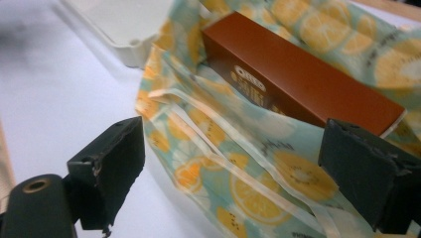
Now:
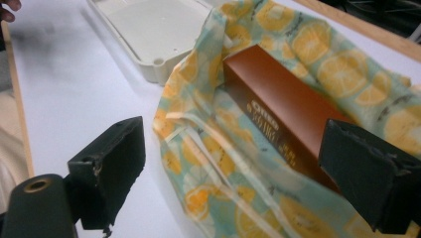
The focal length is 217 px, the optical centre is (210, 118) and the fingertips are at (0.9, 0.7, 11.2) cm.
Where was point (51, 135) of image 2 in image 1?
[28, 131]
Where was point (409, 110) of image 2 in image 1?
[398, 47]
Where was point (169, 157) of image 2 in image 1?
[155, 136]
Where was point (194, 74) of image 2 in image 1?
[171, 45]
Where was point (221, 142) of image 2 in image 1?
[208, 112]
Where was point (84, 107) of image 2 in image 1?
[63, 98]
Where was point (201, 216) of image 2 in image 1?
[193, 189]
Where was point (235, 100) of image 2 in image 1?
[220, 74]
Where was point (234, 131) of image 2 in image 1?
[221, 98]
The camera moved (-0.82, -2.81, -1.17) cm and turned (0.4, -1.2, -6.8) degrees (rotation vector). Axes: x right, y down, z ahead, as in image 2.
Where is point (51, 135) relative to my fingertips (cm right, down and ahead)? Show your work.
In image 1: (28, 131)
Lens distortion: small
With the camera's turn undone = (28, 131) rotated by (-0.4, 1.2, 6.8) degrees = (35, 111)
Disparity in y = 111 - 135 = -24 px
Pixels from centre = 111 - 118 = -7 px
Depth = (focal length · move down - pixels from centre · move ahead) / disparity = (217 · (-2.81) - (-7) · (-1.17)) / (-24) = (-609.77 - 8.19) / (-24) = -617.96 / (-24) = 25.7 cm
Right of the camera ≈ -19.1 cm
Down from the camera ≈ 2.0 cm
From the fingertips = (right, down, depth) - fingertips = (-19.1, 2.0, 25.7) - (0.9, 0.7, 11.2) = (-20.0, 1.3, 14.5) cm
Would the fingertips close on that exact spot? no
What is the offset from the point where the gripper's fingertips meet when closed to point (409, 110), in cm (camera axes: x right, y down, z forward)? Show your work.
In image 1: (398, 47)
Lens distortion: small
With the camera's turn undone = (398, 47) rotated by (-0.4, 1.2, 6.8) degrees = (413, 71)
Disparity in y = 71 - 110 = -39 px
Pixels from centre = 71 - 118 = -47 px
Depth = (focal length · move down - pixels from centre · move ahead) / disparity = (217 · (-2.81) - (-47) · (-1.17)) / (-39) = (-609.77 - 54.99) / (-39) = -664.76 / (-39) = 17.0 cm
Right of the camera ≈ 15.8 cm
Down from the camera ≈ -0.6 cm
From the fingertips = (right, down, depth) - fingertips = (15.8, -0.6, 17.0) - (0.9, 0.7, 11.2) = (14.9, -1.3, 5.8) cm
Would the fingertips close on that exact spot? no
